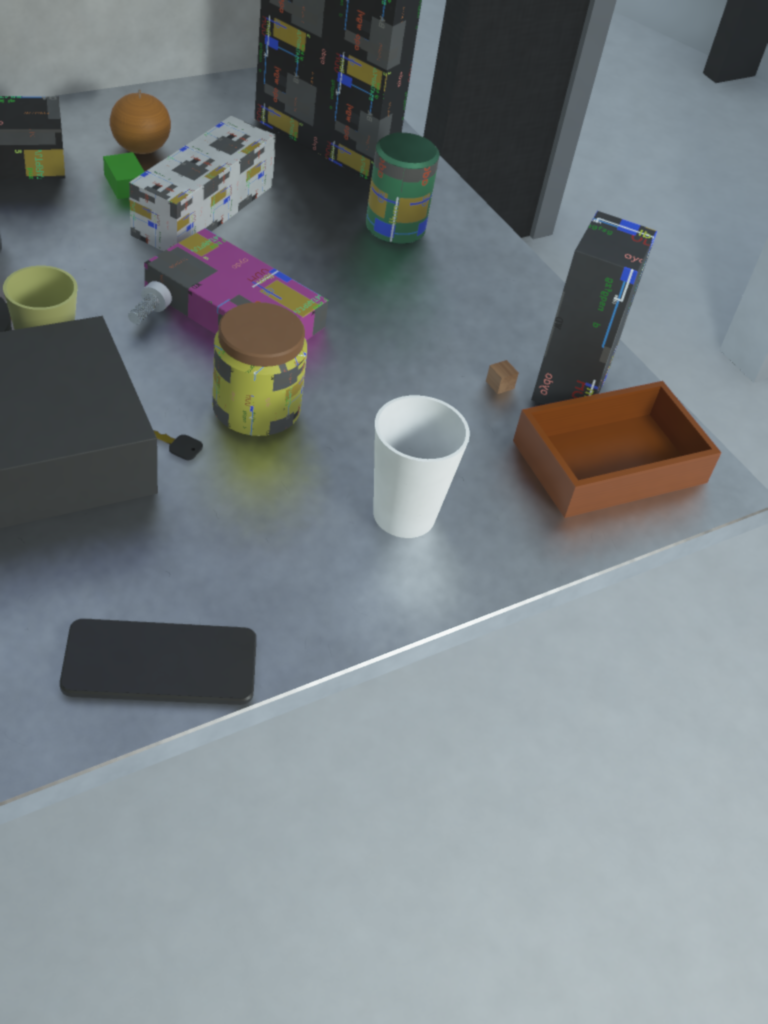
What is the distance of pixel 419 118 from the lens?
3016mm

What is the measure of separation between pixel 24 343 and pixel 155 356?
0.157 m

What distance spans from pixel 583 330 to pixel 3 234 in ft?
2.173

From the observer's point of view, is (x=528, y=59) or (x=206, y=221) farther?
(x=528, y=59)

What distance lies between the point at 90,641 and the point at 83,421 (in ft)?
0.674

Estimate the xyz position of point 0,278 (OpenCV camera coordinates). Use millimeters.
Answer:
(-416, -253, 1304)

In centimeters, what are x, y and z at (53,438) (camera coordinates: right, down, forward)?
(-28.9, -6.4, 105.2)

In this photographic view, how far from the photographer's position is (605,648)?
1.944 meters

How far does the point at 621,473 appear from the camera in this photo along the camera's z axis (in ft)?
3.797

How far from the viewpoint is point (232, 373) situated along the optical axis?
113.2 cm

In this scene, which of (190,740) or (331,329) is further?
(331,329)

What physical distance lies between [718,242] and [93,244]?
6.063 feet

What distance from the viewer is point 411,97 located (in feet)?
10.114

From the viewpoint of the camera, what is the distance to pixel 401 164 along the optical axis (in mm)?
1363

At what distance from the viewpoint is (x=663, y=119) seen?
3177 millimetres

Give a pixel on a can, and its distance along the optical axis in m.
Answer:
(401,187), 1.382 m

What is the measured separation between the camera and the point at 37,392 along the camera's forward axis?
1.088m

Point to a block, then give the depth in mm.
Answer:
(502, 376), 1266 mm

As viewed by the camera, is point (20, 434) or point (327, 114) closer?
point (20, 434)
